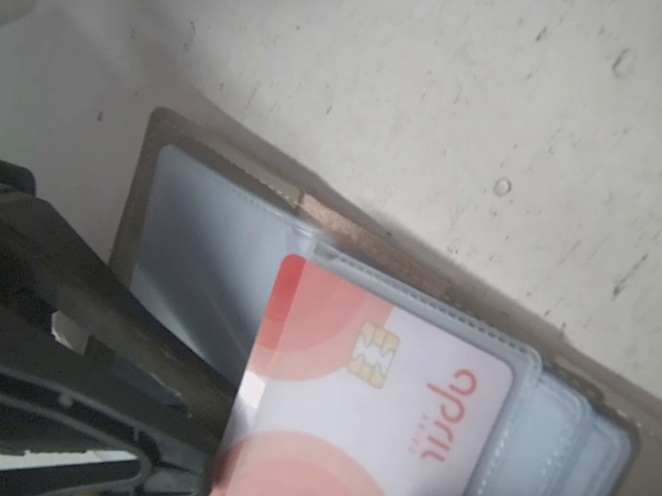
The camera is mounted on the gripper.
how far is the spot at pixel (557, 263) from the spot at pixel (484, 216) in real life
Just about 1.7 cm.
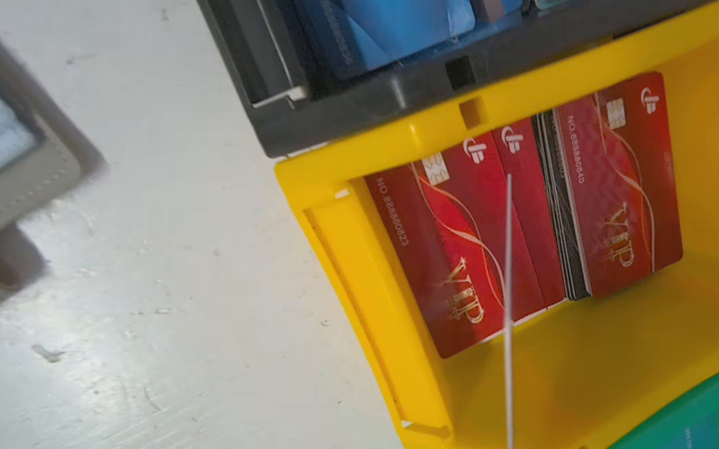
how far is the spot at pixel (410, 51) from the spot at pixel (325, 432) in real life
Just about 15.7 cm.
